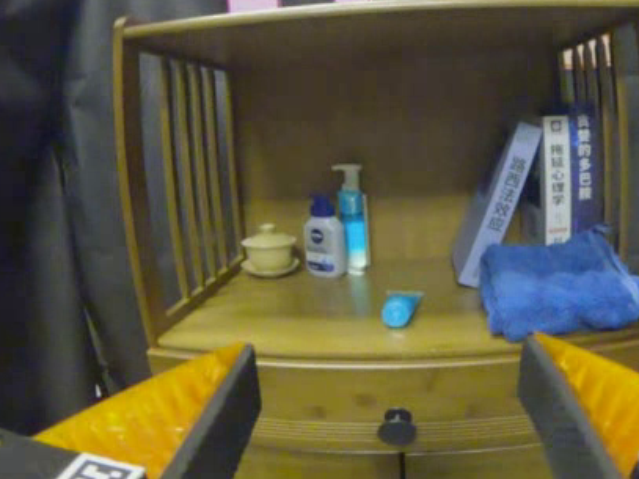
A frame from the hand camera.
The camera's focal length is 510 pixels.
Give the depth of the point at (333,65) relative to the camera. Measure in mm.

About 771 mm.

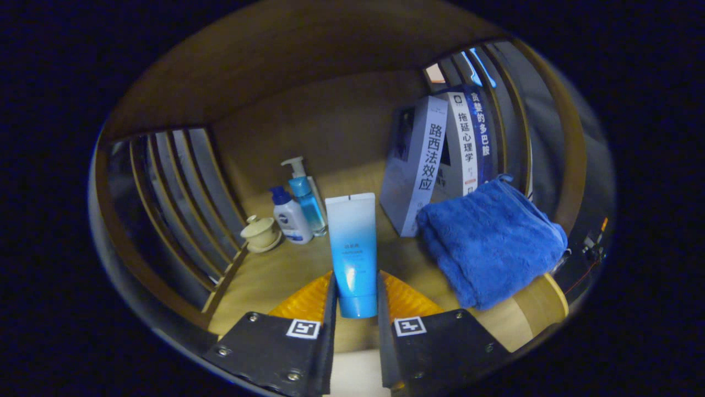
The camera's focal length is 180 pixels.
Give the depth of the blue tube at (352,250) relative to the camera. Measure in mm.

About 120 mm.

